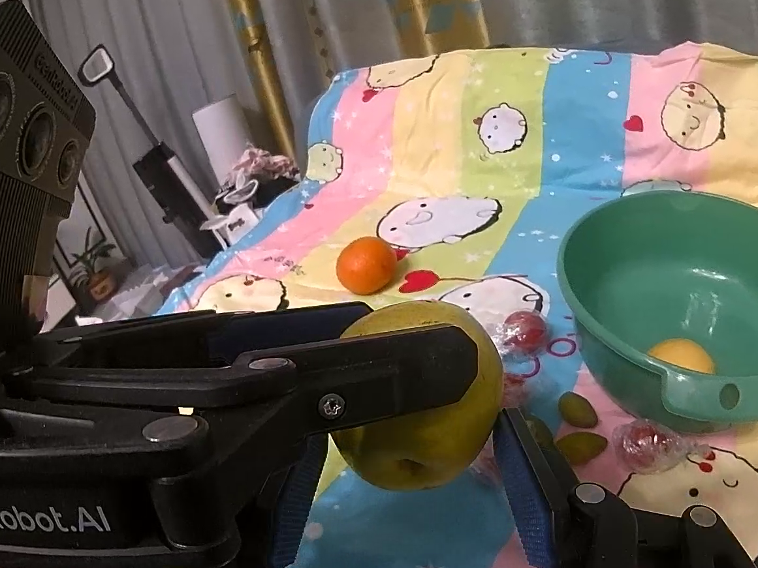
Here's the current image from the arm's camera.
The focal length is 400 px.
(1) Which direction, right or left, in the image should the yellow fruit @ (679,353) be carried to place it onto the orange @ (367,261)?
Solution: left
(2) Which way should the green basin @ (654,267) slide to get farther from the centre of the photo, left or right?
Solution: right
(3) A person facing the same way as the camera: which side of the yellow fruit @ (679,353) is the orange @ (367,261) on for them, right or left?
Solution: left
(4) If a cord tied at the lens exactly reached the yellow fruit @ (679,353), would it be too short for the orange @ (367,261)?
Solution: yes
